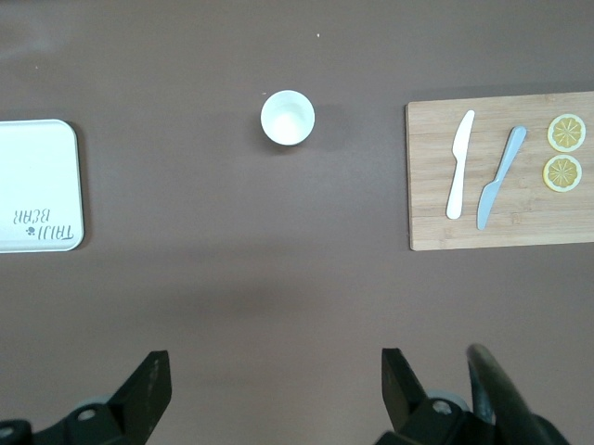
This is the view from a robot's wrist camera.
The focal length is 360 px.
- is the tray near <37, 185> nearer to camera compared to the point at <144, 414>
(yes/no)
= no
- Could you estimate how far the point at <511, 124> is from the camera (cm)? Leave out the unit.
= 56.5
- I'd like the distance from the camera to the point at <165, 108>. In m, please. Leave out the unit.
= 0.593
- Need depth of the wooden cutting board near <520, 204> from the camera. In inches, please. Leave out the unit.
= 22.6
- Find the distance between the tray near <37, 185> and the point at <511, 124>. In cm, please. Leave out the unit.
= 78.8
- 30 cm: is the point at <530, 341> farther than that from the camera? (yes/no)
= yes
